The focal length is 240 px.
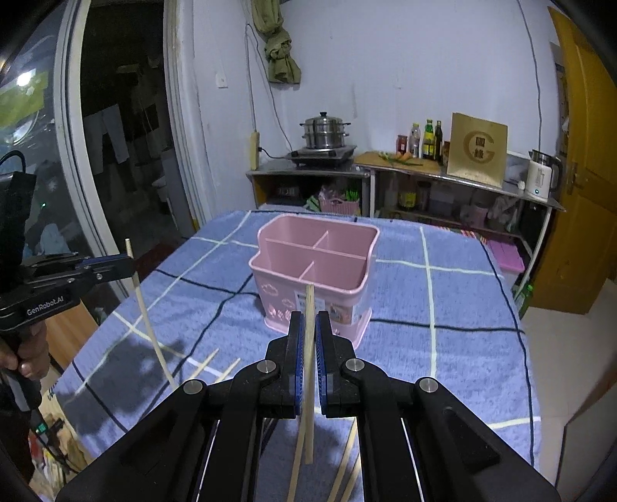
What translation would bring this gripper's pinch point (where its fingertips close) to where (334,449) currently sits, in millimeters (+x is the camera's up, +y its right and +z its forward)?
(-162, 28, 59)

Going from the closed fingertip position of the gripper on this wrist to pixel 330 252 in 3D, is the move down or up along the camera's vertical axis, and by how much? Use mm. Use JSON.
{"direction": "up", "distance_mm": 45}

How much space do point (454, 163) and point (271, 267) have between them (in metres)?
1.04

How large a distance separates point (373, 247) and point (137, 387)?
0.38m

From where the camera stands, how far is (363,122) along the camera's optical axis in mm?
1347

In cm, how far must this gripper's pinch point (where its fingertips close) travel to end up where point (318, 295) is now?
12.9

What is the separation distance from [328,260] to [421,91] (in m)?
1.46

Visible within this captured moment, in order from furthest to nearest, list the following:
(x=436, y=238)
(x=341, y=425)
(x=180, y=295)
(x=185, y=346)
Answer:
(x=436, y=238), (x=180, y=295), (x=185, y=346), (x=341, y=425)

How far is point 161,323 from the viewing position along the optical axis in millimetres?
355

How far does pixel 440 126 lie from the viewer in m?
1.11

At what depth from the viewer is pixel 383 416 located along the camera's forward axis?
0.05 metres

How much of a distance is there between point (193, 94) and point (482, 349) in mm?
1428

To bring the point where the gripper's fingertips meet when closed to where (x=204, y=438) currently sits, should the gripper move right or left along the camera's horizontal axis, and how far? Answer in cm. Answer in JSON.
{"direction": "left", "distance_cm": 3.2}

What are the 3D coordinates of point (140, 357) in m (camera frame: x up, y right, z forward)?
(-0.159, -0.272, 0.292)

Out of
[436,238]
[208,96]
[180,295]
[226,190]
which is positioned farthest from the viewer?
[226,190]

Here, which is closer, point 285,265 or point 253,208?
point 285,265

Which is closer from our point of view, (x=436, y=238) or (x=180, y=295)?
(x=180, y=295)

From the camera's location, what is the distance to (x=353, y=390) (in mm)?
68

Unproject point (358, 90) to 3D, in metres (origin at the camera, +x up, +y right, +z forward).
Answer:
(1.099, 0.337, 1.233)

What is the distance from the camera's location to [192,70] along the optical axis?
81.0 cm

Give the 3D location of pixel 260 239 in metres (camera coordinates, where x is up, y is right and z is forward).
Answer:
(0.026, -0.062, 0.310)

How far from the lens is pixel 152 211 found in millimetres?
2982

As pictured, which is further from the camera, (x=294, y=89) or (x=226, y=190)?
(x=294, y=89)

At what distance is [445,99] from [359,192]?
85.7 centimetres

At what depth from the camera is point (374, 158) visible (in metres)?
1.17

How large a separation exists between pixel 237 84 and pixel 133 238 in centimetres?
229.5

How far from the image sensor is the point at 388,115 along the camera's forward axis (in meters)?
1.25
